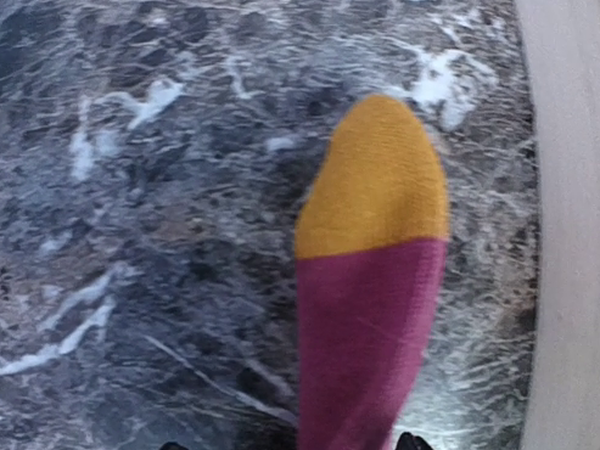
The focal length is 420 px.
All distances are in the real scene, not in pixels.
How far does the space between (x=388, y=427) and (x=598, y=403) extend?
6.4cm

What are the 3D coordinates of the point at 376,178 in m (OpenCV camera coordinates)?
(0.018, -0.011, 0.099)

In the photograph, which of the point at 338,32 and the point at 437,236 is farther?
the point at 338,32

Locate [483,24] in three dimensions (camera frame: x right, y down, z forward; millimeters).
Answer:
(67, -72, 130)

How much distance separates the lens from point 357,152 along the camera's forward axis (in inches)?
4.03

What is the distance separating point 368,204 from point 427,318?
0.03 m

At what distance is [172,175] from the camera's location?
0.12 metres

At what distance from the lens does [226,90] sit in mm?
123

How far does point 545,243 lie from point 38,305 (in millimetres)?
171

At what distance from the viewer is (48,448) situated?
11.5cm

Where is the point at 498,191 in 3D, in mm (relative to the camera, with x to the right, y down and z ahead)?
(66, -11, 128)

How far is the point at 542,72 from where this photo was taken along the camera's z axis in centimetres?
12.2

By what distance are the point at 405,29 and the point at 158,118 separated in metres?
0.09

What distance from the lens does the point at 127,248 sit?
11.9cm

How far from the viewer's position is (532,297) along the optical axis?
0.13m

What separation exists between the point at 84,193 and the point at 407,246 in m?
0.10

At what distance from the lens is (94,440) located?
11.7cm

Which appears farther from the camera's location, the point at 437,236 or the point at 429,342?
the point at 429,342

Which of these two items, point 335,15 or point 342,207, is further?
point 335,15

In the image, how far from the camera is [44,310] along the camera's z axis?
0.12 meters

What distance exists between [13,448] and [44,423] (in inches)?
0.84
